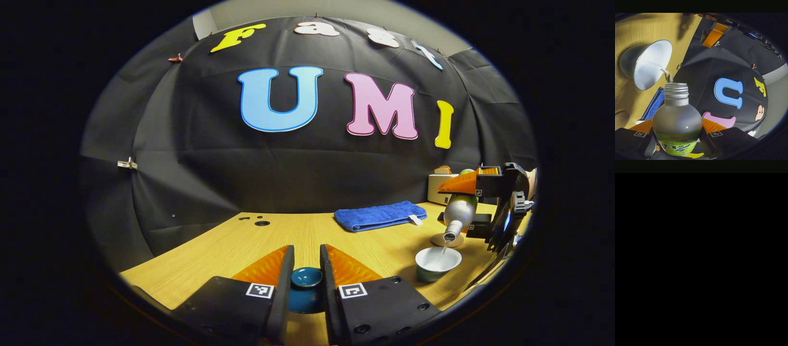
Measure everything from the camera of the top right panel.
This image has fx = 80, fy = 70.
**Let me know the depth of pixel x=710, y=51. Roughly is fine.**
roughly 60 centimetres

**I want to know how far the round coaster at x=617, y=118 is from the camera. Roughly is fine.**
roughly 6 centimetres

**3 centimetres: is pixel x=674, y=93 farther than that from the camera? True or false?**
true

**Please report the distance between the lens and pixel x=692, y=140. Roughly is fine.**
roughly 7 centimetres

